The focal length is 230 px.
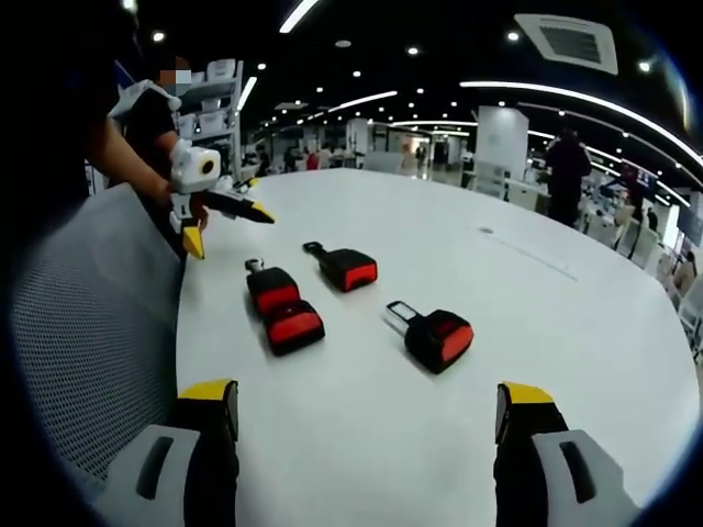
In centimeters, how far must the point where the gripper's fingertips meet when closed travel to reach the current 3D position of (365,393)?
5.0

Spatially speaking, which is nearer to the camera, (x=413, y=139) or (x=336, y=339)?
(x=336, y=339)

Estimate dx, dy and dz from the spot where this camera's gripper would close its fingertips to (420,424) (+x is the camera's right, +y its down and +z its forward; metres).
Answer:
(0.040, 0.047, 0.013)

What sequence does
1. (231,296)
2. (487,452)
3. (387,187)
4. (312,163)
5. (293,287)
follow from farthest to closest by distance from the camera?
1. (312,163)
2. (387,187)
3. (231,296)
4. (293,287)
5. (487,452)

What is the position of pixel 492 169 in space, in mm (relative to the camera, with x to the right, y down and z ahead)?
(1819, -1413, 2575)

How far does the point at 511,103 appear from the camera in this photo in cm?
312.7

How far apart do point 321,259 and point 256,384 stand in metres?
0.187

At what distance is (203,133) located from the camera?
1.806m

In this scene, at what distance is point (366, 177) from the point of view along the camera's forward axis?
4.093 ft

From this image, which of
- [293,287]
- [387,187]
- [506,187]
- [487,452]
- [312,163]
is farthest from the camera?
[312,163]

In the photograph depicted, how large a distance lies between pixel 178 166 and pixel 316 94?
248.69 inches

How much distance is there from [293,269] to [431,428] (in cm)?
26.9

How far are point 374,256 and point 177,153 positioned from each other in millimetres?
364

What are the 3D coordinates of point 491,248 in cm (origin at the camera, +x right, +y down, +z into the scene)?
(26.8, -5.0, 41.7)

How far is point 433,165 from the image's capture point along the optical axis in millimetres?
5267

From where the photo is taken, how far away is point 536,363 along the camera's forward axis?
172 mm

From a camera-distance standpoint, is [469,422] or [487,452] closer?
[487,452]

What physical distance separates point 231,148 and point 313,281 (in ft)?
8.420

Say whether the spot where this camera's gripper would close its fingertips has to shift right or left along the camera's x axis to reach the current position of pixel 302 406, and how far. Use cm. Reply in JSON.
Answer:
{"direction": "left", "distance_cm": 4.6}

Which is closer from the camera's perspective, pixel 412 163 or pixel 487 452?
pixel 487 452

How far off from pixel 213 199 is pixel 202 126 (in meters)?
2.583

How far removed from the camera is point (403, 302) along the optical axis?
26.7cm

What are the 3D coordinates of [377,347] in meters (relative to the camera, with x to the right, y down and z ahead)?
(0.017, 0.068, 0.207)

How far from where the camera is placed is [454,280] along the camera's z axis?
0.309m

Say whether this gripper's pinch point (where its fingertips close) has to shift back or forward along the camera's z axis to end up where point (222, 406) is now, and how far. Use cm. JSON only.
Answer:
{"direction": "back", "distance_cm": 5.2}

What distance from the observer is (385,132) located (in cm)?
534.0

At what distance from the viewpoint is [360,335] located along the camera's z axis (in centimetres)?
22.0
